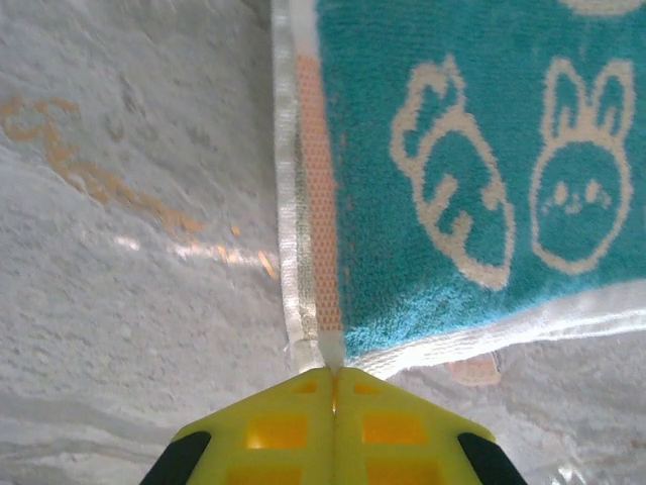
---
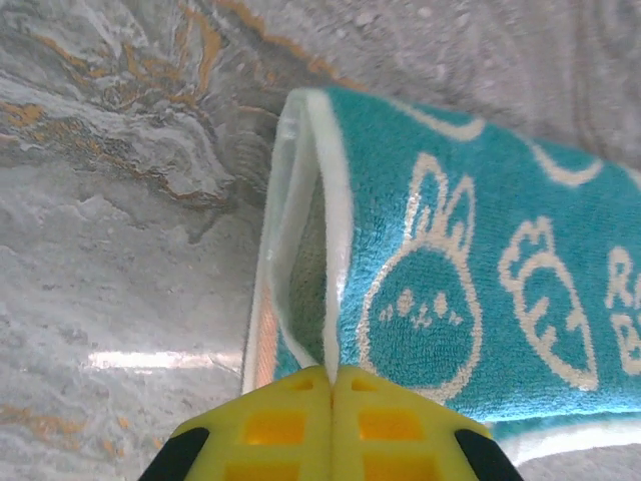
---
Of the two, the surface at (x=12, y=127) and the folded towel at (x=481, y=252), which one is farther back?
The folded towel at (x=481, y=252)
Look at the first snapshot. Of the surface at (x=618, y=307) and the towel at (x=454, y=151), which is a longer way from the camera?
The surface at (x=618, y=307)
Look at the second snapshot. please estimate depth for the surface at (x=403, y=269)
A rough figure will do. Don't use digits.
One hundred eight millimetres
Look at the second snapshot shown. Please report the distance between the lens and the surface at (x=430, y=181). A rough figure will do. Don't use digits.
One hundred twelve millimetres
